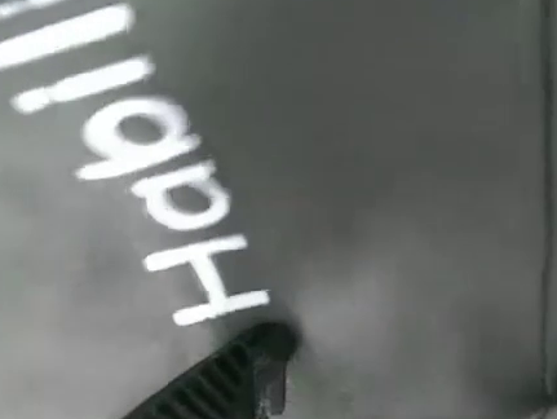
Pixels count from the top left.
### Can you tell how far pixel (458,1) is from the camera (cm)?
about 8.5 cm

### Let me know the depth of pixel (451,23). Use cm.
about 8.7 cm

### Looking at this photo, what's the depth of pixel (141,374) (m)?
about 0.135 m

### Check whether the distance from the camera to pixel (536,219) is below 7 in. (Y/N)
Y

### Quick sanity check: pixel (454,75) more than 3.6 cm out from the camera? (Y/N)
Y

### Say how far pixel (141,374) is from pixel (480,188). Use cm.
about 8.6 cm

